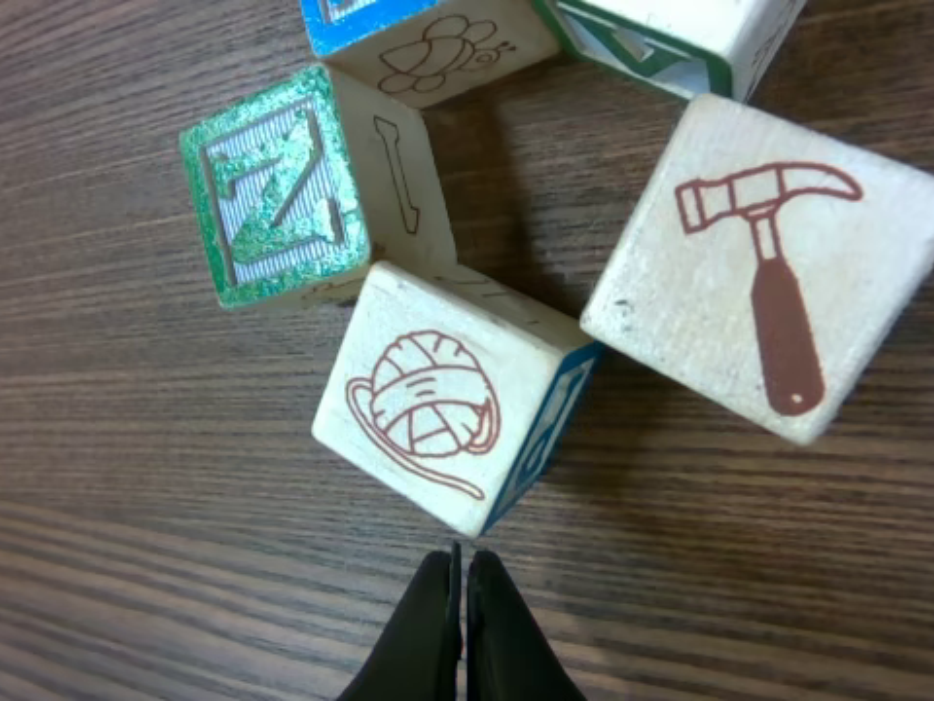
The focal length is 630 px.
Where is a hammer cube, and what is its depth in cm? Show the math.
Position in the image: (790, 230)
Opposite edges: (707, 395), (836, 142)
Apparent size = √((836 − 707)² + (395 − 142)²) = 284 px
Real size ≈ 2.9 cm
Depth = focal length × real size ÷ apparent size = 630 × 2.9 ÷ 284 = 6.4 cm
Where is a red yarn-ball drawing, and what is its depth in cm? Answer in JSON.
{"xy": [423, 405], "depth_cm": 8.7}
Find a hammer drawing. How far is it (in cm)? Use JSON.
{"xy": [752, 193], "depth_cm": 6.8}
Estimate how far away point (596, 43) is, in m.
0.088
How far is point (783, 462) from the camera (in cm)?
9.7
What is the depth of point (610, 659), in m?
0.111
